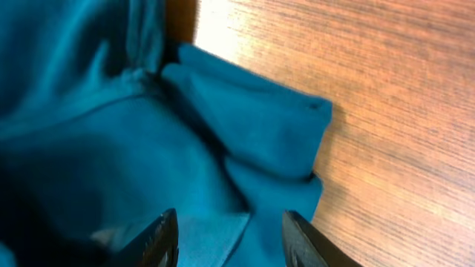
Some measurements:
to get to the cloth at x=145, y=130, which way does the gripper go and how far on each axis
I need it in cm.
5.5 centimeters to the left, 1.2 centimeters up, 6.2 centimeters forward
